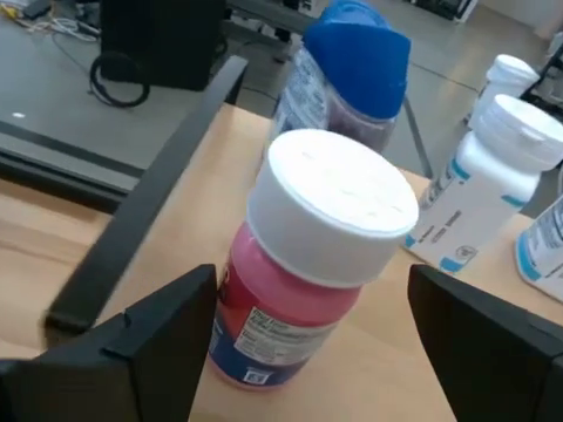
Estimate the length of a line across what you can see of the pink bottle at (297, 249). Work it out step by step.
Actual span ≈ 8.2 cm
Endpoints: (216, 366), (367, 148)
Span in pixels = √((367 - 216)² + (366 - 148)²) = 265 px
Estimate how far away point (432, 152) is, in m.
2.66
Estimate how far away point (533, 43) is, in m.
4.63
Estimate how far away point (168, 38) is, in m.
1.96
